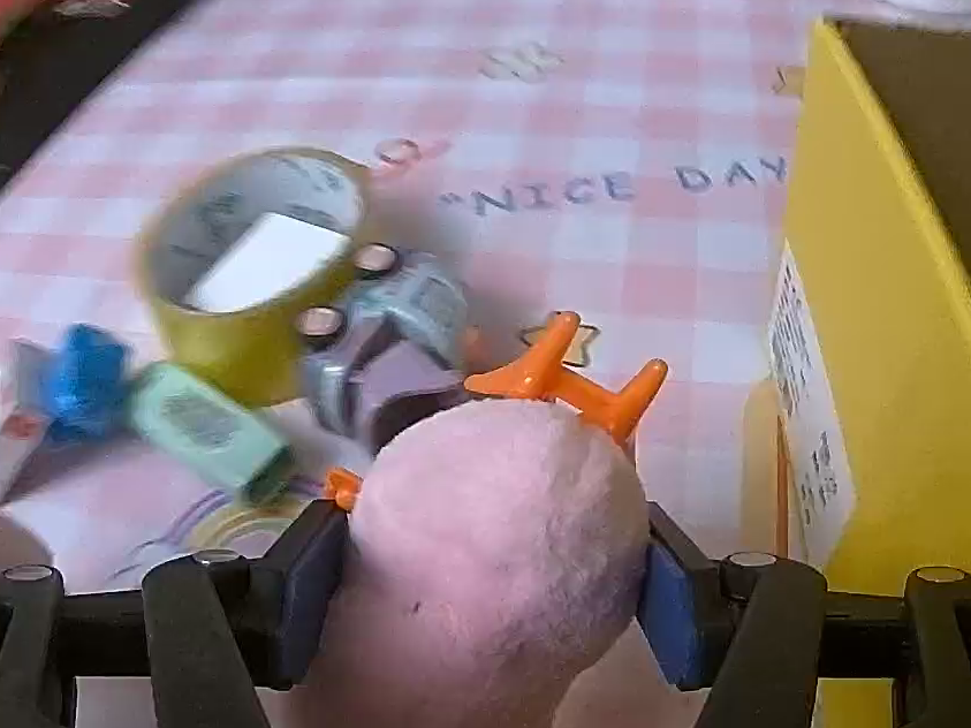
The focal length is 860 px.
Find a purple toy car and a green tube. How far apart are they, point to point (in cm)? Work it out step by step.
Purple toy car: pixel (385, 347), depth: about 24.8 cm
Green tube: pixel (206, 422), depth: about 25.3 cm
Gap in the image plane: about 6.1 cm
Depth gap = 25.3 - 24.8 = 0.5 cm
Total distance = sqrt(gap in the image plane^2 + depth gap^2) = sqrt(6.1^2 + 0.5^2) = 6.1 cm
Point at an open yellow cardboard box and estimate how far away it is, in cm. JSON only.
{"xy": [892, 289], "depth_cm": 15.6}
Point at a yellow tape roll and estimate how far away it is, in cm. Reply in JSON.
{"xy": [258, 266], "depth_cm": 29.2}
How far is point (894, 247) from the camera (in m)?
0.15
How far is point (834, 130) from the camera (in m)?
0.19
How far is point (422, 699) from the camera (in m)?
0.11
